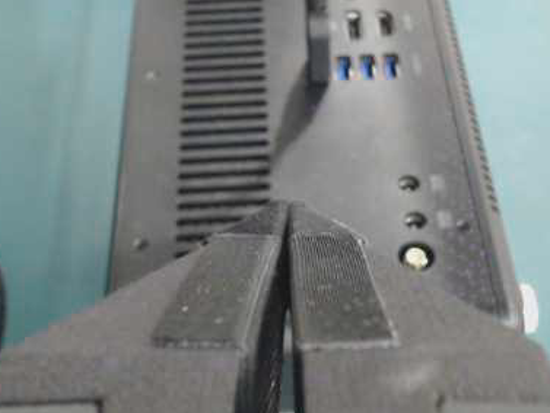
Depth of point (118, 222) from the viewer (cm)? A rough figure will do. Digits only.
29
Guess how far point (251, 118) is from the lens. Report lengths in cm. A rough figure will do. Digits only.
32
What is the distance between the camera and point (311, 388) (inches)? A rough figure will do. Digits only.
3
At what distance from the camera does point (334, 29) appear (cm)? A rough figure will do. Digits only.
35
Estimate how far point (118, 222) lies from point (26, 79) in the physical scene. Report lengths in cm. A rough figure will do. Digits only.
37
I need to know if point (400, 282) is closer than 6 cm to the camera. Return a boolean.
false
